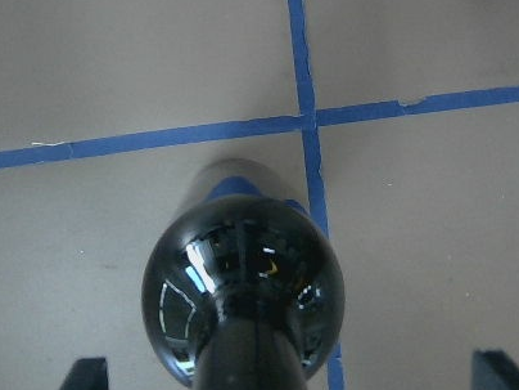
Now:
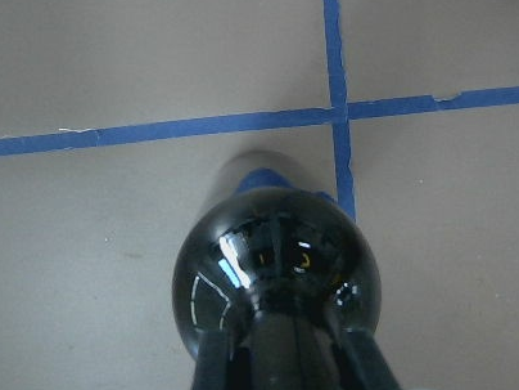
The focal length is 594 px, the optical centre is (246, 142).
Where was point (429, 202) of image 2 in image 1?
[399, 205]
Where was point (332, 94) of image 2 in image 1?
[300, 102]
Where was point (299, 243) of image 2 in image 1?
[264, 249]
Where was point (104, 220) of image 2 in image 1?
[80, 232]
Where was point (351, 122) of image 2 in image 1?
[320, 129]
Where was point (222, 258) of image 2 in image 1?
[189, 265]
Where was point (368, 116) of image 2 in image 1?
[336, 122]
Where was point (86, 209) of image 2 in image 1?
[61, 221]
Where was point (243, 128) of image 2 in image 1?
[214, 137]
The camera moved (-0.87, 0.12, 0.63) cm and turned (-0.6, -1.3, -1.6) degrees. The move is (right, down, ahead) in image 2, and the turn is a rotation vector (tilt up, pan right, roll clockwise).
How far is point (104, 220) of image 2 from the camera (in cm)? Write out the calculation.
In image 1: (80, 232)
Lens distortion: small
Corrected for the turn = (80, 232) rotated by (0.6, 1.3, 1.6) degrees = (92, 221)
Disparity in x = 92 − 104 = -12 px
Pixels from centre = 92 − 246 = -154 px
Depth = (focal length × move right − pixels from centre × move ahead) / disparity = (594 × (-0.87) − (-154) × 0.63) / (-12) = (-516.78 − (-97.02)) / (-12) = -419.76 / (-12) = 35.0 cm
